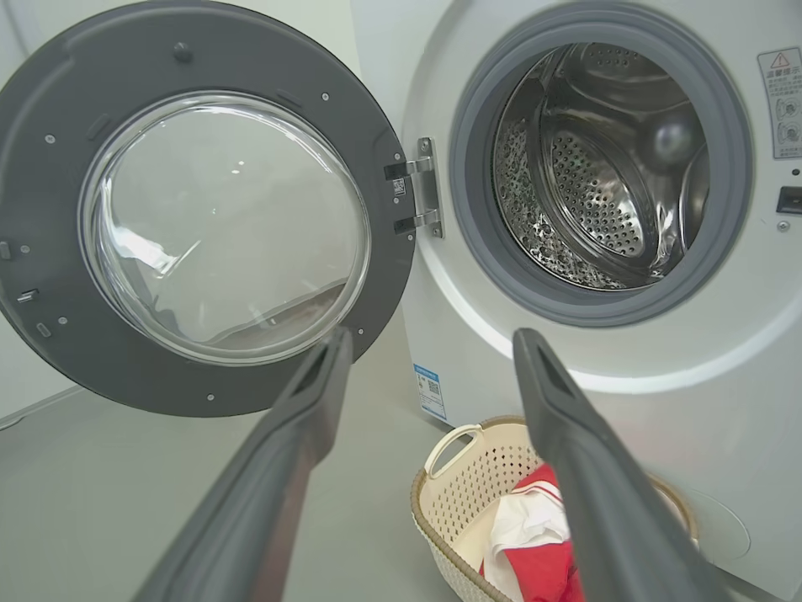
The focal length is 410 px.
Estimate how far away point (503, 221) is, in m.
0.52
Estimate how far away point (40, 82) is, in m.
0.32
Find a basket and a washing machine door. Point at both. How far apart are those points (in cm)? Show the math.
Basket: at (459, 487), depth: about 55.7 cm
Washing machine door: at (188, 211), depth: about 39.1 cm
Offset in the image plane: about 42.4 cm
Depth offset = 55.7 - 39.1 = 16.6 cm
Total distance = sqrt(offset in the image plane^2 + depth offset^2) = sqrt(42.4^2 + 16.6^2) = 45.5 cm
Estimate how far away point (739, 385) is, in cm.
37.0
